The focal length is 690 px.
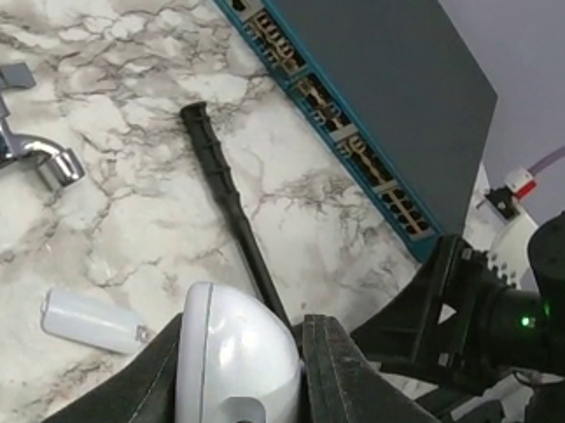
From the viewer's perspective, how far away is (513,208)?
20.64 inches

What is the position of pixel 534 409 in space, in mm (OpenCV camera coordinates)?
(211, 166, 561)

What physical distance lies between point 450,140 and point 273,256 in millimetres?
282

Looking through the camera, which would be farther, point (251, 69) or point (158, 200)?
point (251, 69)

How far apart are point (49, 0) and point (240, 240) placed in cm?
20.5

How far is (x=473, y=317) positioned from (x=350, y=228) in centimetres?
16.4

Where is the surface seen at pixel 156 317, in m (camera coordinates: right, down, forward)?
(-0.081, 0.068, 0.437)

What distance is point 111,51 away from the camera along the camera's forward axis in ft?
1.568

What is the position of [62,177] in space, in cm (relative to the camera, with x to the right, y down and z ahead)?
(-12.8, -2.0, 40.0)

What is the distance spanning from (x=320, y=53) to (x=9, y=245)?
0.321 metres

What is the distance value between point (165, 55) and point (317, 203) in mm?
180

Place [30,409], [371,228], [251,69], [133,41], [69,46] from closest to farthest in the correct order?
[30,409], [69,46], [133,41], [251,69], [371,228]

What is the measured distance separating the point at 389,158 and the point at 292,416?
0.530 metres

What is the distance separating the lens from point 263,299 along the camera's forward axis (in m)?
0.511

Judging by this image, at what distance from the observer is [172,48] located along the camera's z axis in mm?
525

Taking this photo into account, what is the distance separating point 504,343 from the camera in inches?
18.77

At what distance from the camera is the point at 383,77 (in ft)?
2.164

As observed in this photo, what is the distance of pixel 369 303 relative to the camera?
2.000 feet

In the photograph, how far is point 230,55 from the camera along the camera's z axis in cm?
57.2

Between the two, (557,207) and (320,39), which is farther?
(557,207)

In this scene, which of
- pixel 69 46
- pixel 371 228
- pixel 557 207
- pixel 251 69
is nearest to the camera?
pixel 69 46

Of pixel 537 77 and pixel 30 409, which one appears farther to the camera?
pixel 537 77

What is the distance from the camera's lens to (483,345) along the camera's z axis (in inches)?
19.23
